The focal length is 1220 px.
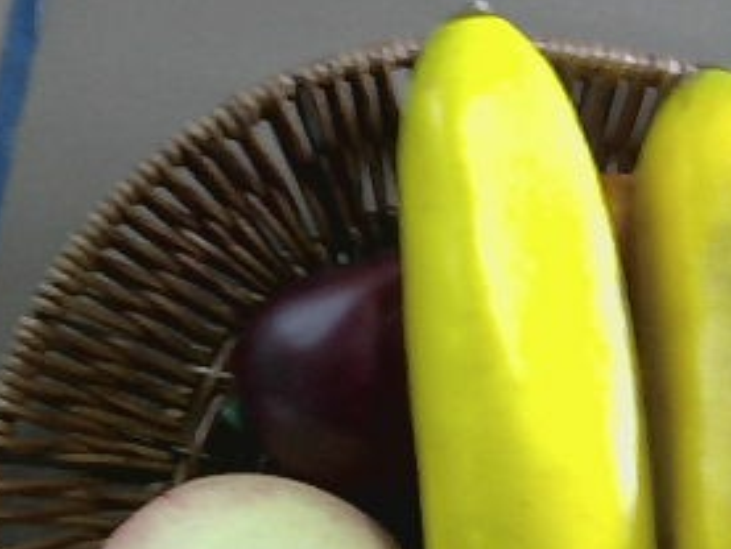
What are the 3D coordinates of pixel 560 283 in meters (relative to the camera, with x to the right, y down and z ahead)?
(0.027, 0.001, 0.177)

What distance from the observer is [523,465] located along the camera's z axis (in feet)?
0.56

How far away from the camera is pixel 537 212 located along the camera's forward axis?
0.593 ft

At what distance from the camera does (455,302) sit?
0.18 meters

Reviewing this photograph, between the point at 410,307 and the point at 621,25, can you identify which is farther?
the point at 621,25

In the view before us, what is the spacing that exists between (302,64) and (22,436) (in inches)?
4.71

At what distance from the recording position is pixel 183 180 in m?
0.27

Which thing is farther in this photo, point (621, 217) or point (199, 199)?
point (199, 199)

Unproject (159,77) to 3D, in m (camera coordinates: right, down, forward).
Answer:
(-0.054, -0.052, 0.314)

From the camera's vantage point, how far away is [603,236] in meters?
0.18

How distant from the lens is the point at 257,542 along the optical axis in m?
0.20

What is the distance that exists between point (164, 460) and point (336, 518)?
0.236 ft

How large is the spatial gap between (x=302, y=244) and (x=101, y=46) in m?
0.09

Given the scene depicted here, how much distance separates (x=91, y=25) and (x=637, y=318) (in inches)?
7.25

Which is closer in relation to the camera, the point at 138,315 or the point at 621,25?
the point at 138,315

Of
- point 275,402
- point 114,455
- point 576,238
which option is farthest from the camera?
point 114,455

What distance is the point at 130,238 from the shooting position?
10.53 inches

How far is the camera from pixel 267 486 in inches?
8.55

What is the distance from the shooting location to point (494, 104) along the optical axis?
0.19 meters

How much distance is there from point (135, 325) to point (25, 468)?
3.9 centimetres

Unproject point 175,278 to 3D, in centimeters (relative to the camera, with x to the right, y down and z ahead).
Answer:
(-4.2, 0.1, 27.1)

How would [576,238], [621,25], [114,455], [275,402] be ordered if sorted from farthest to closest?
[621,25] > [114,455] > [275,402] > [576,238]

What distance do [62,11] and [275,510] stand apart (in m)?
0.17
